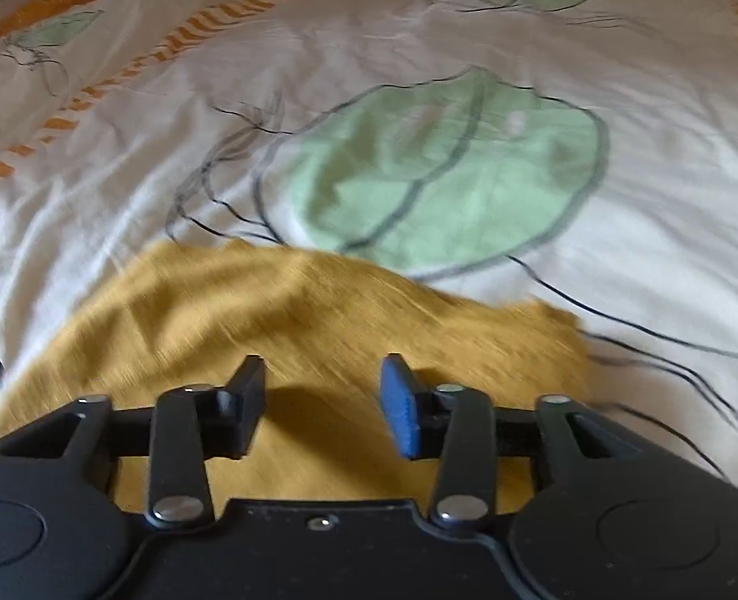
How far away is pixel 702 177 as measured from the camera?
0.844 feet

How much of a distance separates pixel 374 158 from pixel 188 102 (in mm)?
214

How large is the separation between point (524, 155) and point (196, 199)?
21.7cm

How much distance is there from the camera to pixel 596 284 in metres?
0.214

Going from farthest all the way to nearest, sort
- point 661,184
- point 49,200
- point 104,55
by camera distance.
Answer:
point 104,55 → point 49,200 → point 661,184

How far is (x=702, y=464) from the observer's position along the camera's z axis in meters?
0.144

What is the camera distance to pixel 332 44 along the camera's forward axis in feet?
1.623

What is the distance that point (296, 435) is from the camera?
137 mm

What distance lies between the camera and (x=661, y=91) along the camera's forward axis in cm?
35.3

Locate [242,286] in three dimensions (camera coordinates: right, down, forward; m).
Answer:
(-0.055, -0.006, 0.205)

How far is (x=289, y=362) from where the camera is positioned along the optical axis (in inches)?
6.72

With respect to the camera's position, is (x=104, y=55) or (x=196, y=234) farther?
(x=104, y=55)

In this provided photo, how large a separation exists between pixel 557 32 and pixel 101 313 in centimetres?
55.0

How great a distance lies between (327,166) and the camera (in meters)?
0.315

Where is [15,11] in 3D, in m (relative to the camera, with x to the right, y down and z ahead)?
(-0.700, -0.564, 0.637)

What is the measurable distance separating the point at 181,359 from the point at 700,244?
0.261 meters

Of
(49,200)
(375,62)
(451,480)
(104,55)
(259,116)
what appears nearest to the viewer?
(451,480)

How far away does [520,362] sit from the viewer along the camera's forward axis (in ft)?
0.519

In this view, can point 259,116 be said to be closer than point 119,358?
No

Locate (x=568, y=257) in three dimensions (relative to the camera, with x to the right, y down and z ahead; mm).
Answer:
(101, -20, 229)

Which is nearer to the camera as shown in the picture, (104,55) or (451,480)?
(451,480)

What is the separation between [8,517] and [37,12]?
102.0 centimetres

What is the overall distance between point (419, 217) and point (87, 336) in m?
0.185
